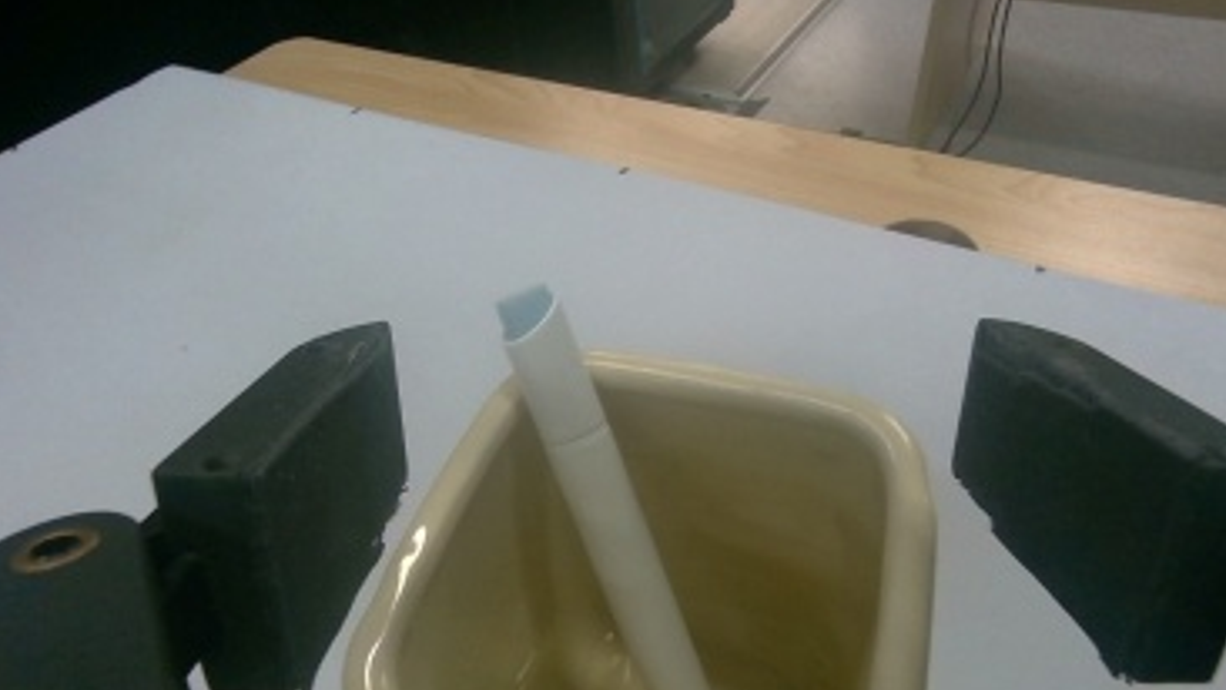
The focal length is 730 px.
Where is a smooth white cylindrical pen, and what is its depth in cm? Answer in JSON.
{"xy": [547, 363], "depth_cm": 12.9}
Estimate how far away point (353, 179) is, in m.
0.405
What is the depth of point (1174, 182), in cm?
132.3
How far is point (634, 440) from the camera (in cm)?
15.2
